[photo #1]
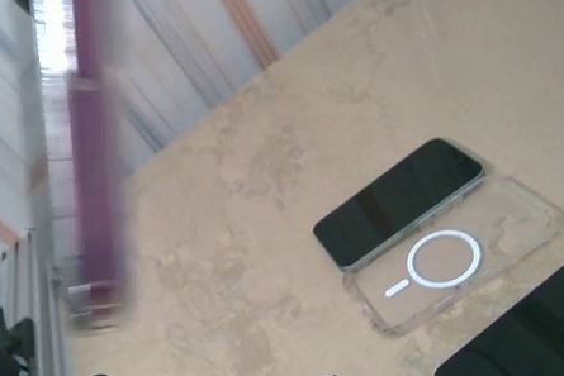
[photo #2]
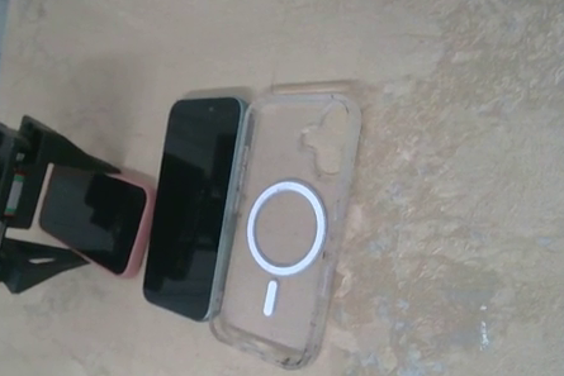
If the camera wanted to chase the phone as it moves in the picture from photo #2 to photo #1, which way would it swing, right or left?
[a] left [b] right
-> [b]
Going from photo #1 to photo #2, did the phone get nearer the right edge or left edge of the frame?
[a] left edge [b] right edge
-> [a]
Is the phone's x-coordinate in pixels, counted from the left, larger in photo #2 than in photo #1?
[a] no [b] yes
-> [a]
